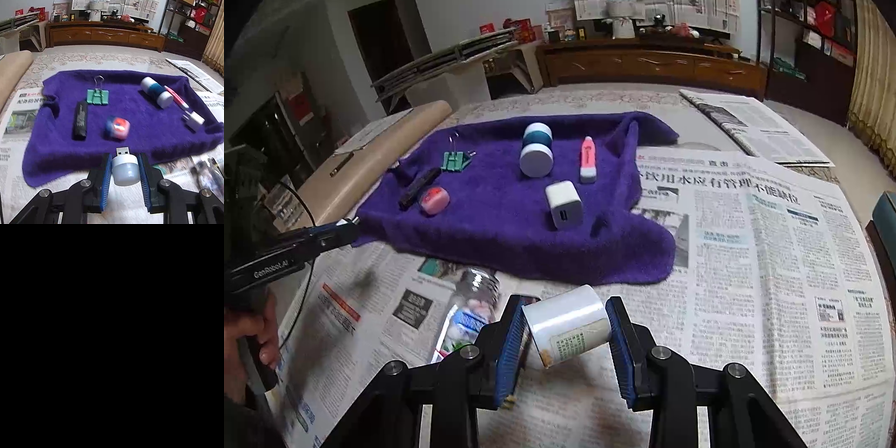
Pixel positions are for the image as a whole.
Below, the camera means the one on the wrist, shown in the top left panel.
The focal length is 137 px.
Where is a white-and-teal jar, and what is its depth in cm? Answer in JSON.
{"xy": [157, 91], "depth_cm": 27.9}
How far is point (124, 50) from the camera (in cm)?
177.7
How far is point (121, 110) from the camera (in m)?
0.263
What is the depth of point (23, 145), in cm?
17.5
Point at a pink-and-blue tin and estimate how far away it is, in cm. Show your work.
Location: (117, 127)
Edge pixels: (105, 125), (129, 131)
Size in pixels = √((129 - 105)² + (131 - 125)²) = 25 px
Real size ≈ 3.7 cm
Depth = focal length · real size / size in pixels = 137 · 3.7 / 25 = 20.3 cm
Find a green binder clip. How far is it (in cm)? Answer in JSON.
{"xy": [98, 96], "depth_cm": 25.9}
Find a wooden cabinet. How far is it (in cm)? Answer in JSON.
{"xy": [104, 36], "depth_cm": 169.7}
